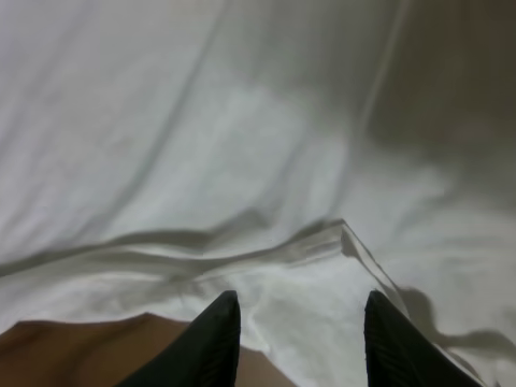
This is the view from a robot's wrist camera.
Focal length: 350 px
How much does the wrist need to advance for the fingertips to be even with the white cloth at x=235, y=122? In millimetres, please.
109
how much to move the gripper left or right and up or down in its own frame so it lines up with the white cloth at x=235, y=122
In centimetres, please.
3.6 left / 2.9 up
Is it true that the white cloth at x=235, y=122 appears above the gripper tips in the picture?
yes
